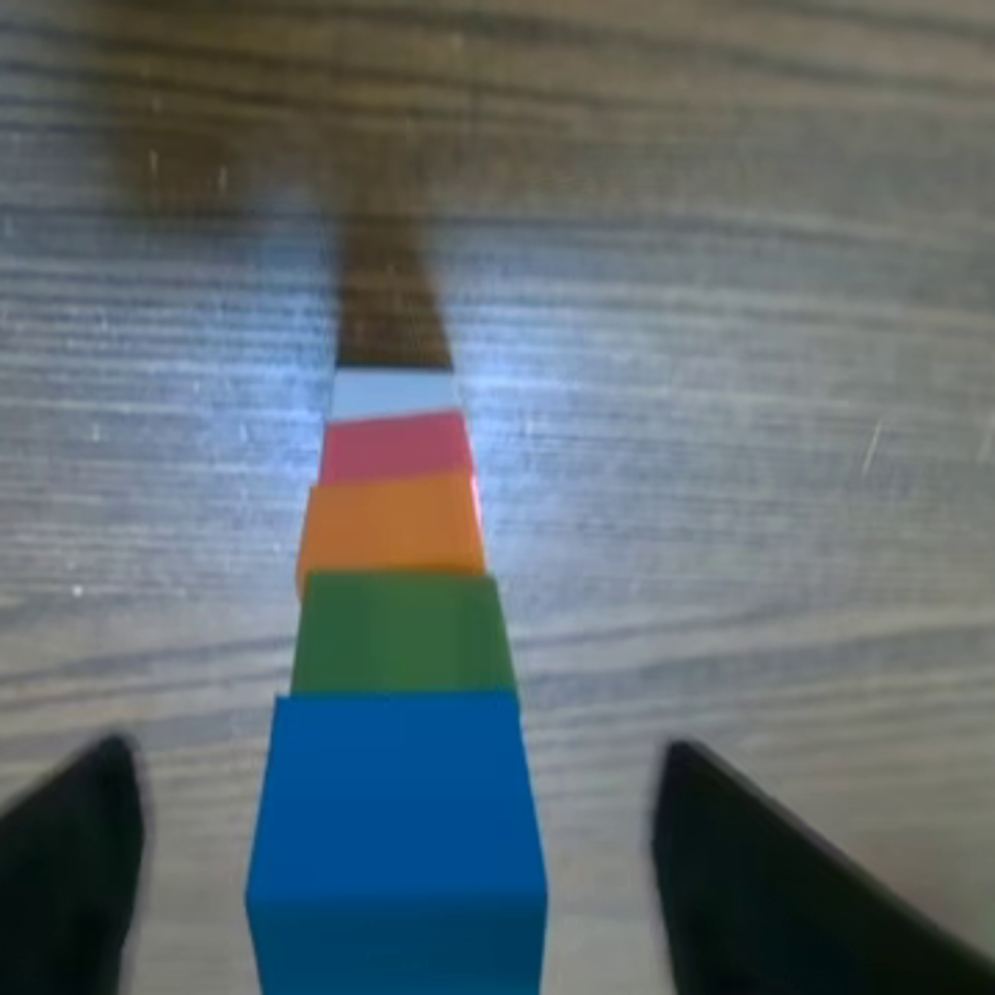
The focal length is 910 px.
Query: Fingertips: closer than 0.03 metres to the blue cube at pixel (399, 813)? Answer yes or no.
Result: Yes
